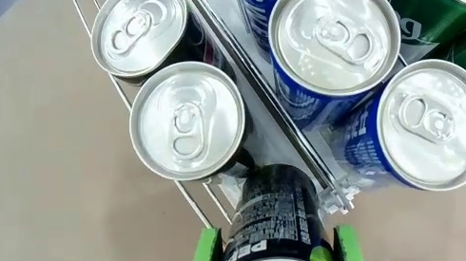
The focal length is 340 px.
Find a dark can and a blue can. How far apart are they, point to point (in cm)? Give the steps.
Dark can: pixel (145, 30), depth ≈ 14.2 cm
Blue can: pixel (333, 25), depth ≈ 12.8 cm
Gap in the image plane ≈ 8.1 cm
Depth gap = 14.2 - 12.8 = 1.4 cm
Distance = √(gap in the image plane² + depth gap²) = √(8.1² + 1.4²) = 8.2 cm
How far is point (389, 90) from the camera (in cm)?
12.5
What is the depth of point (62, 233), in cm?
26.7
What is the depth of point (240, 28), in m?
0.270
